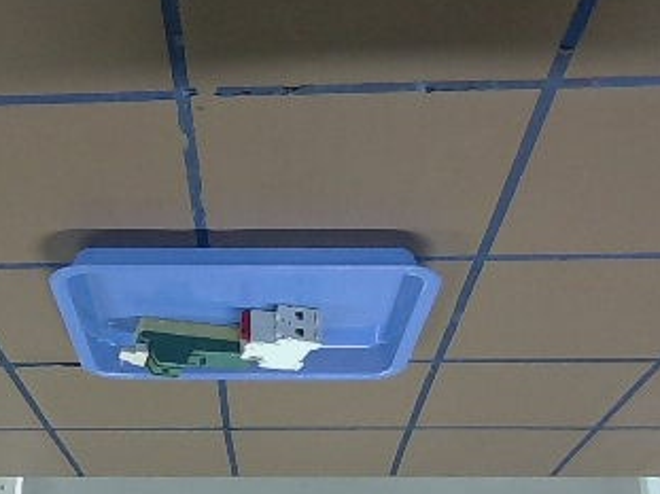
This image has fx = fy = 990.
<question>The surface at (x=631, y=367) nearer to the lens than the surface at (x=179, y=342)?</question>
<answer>no</answer>
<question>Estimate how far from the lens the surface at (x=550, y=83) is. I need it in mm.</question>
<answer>666</answer>
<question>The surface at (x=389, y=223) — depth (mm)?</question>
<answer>818</answer>
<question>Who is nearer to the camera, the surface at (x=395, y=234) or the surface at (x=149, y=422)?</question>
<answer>surface at (x=395, y=234)</answer>
